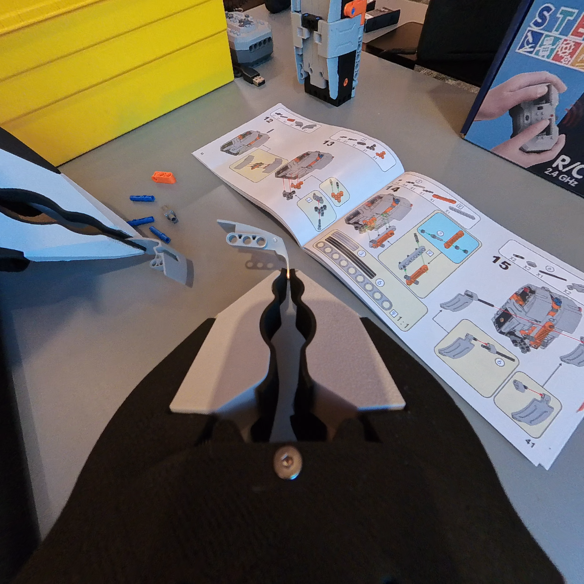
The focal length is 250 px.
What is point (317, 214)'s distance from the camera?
19.7 cm

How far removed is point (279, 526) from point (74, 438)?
17.3 cm

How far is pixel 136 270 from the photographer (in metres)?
0.20

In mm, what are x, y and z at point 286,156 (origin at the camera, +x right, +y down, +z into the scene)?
(-5, -131, 237)

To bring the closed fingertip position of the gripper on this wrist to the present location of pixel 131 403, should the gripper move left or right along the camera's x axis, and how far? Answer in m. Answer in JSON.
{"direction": "left", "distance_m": 0.041}

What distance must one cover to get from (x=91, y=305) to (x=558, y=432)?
30.7 cm

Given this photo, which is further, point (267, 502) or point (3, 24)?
point (3, 24)

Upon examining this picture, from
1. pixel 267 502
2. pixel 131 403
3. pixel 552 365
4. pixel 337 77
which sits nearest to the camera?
pixel 267 502

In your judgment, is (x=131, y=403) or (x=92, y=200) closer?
(x=131, y=403)

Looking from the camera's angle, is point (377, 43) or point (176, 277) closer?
point (176, 277)

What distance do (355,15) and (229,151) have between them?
0.533ft

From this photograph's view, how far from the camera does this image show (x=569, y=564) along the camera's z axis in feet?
0.35

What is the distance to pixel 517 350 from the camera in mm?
147

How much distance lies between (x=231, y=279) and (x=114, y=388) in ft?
0.34

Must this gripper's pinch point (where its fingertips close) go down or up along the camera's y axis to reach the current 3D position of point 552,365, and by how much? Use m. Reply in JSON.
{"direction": "down", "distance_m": 0.056}

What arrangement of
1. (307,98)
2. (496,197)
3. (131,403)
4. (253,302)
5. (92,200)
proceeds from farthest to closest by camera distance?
(307,98) → (496,197) → (92,200) → (253,302) → (131,403)

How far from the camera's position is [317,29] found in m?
0.23

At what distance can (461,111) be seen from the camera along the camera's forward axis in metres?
0.26

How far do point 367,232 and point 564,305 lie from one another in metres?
0.13

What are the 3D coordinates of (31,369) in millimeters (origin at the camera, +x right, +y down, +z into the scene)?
(-180, 54, 170)

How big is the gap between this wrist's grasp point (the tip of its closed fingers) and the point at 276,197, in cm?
8.2

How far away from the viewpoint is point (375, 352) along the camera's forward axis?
8.1 centimetres

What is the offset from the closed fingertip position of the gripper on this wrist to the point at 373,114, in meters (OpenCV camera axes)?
(0.092, -0.183, 0.119)

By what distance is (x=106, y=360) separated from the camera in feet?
0.55

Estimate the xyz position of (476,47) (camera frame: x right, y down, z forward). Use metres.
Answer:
(0.219, -0.289, 0.290)

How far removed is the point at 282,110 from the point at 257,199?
0.522 feet

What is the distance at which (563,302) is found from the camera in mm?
157
